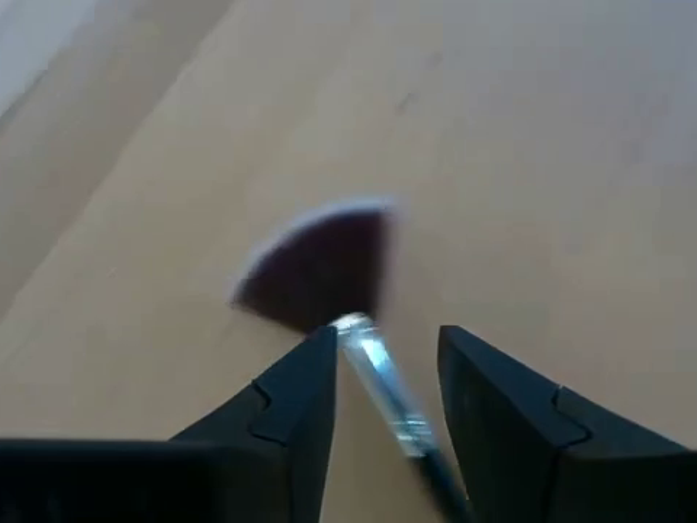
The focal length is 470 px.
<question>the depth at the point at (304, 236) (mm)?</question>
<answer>146 mm</answer>
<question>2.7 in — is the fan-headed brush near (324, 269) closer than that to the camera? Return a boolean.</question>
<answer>False</answer>
